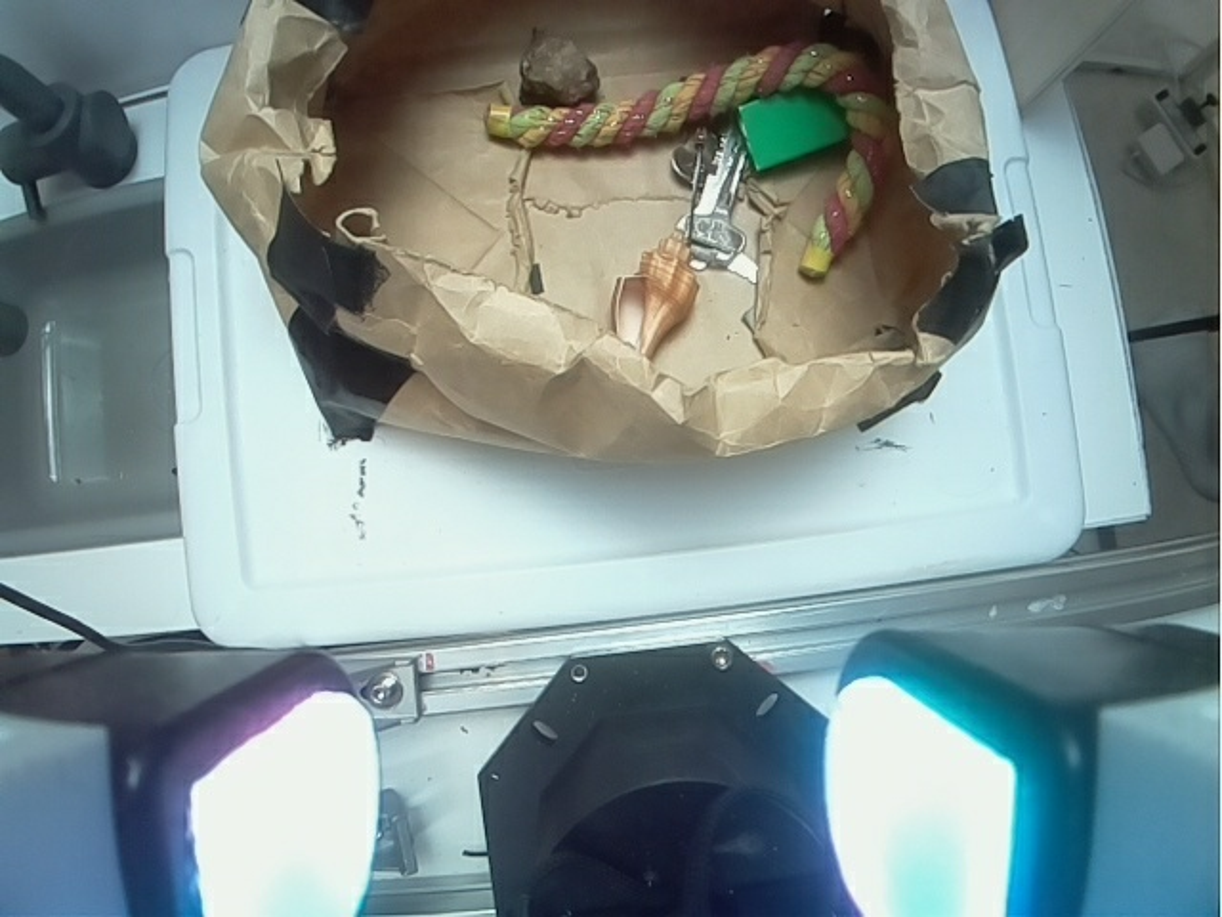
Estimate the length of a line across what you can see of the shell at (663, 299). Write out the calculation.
Real size ≈ 2.9 cm
Opposite edges: (636, 275), (686, 319)
Apparent size = √((686 − 636)² + (319 − 275)²) = 67 px
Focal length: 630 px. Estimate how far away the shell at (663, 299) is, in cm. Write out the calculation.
Distance = focal length × real size / apparent size = 630 × 2.9 / 67 = 27.3 cm
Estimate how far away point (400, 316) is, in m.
0.18
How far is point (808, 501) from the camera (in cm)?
28.7
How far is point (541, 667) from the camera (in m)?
0.29
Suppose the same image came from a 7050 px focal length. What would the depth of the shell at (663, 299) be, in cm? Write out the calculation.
Distance = focal length × real size / apparent size = 7050 × 2.9 / 67 = 305.1 cm
